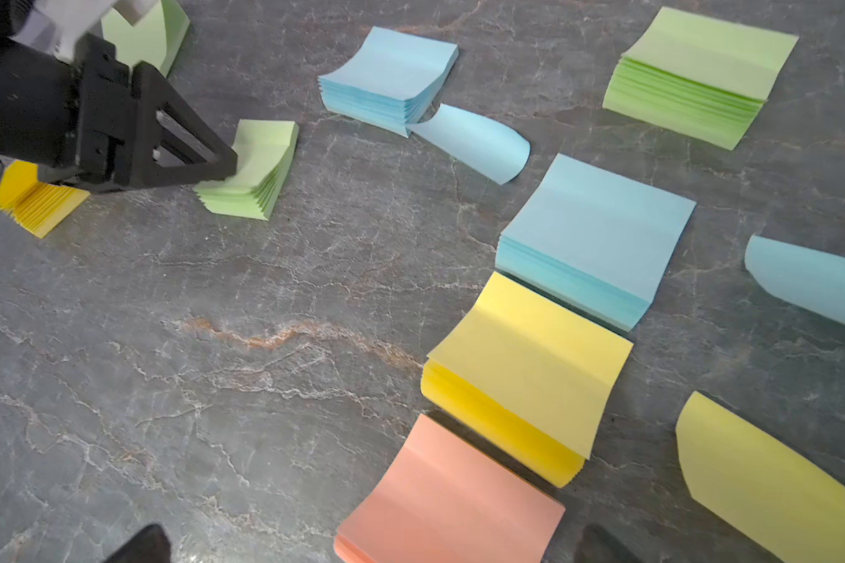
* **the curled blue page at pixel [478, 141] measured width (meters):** 0.03
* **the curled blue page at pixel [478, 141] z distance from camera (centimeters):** 28
